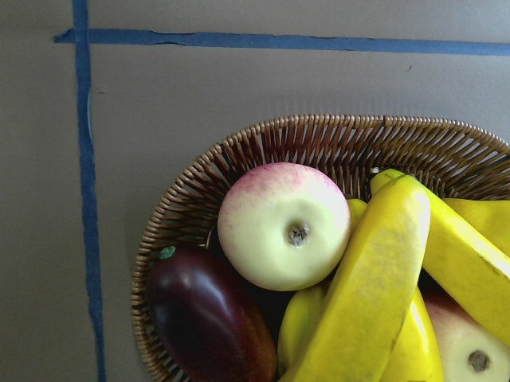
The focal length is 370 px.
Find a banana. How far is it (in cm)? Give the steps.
Location: (466, 264)
Edge pixels: (445, 288), (488, 239)
Size in pixels = sqrt((488 - 445)^2 + (288 - 239)^2) = 65 px
Real size: about 4.0 cm
Depth = focal length * real size / size in pixels = 370 * 4.0 / 65 = 22.8 cm
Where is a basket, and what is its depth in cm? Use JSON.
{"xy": [460, 161], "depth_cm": 27.7}
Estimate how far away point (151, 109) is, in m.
0.258
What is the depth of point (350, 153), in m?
0.265
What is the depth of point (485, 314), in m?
0.220
